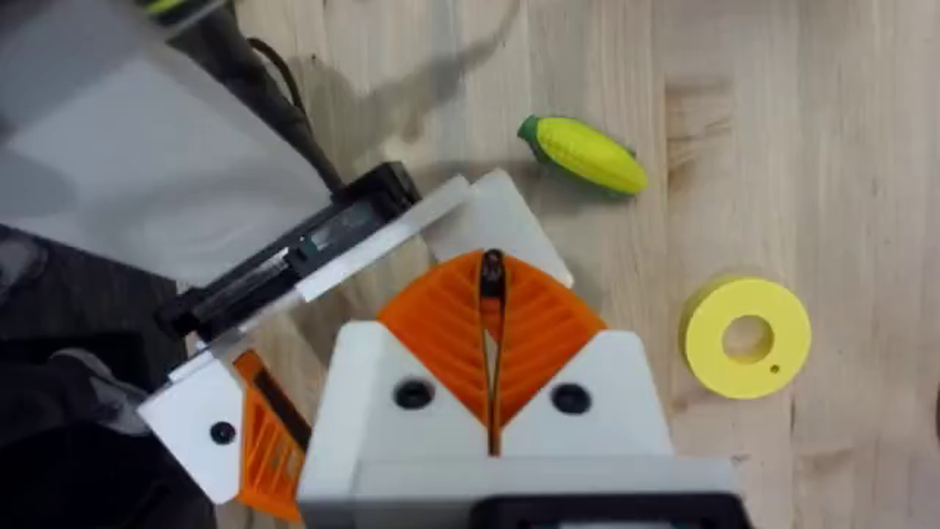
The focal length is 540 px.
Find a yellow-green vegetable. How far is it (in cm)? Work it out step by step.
Position in the image: (569, 144)
Edges: (523, 124), (645, 178)
Span in pixels = sqrt((645 - 523)^2 + (178 - 124)^2) = 133 px
Real span ≈ 8.9 cm
Depth = focal length * real span / span in pixels = 540 * 8.9 / 133 = 36.1 cm
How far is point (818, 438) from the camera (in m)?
0.407
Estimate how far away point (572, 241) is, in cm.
38.5
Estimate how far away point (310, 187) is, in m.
0.180
